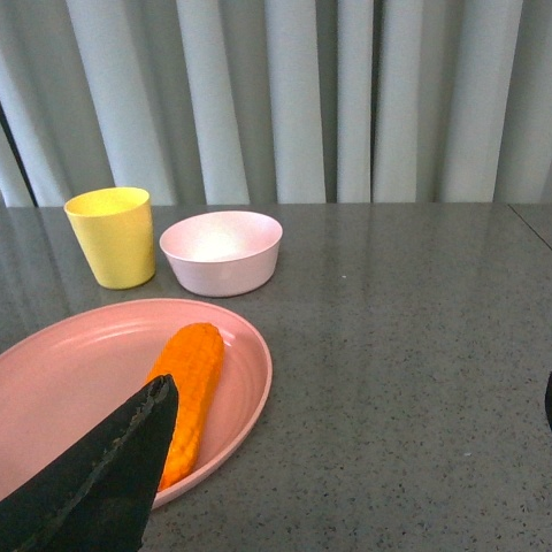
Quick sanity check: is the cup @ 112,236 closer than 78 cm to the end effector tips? Yes.
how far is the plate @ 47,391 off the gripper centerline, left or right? 19.5 cm to the left.
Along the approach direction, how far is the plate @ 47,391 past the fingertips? 16.3 cm.
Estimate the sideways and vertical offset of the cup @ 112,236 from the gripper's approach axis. 19.0 cm to the left and 10.2 cm down.
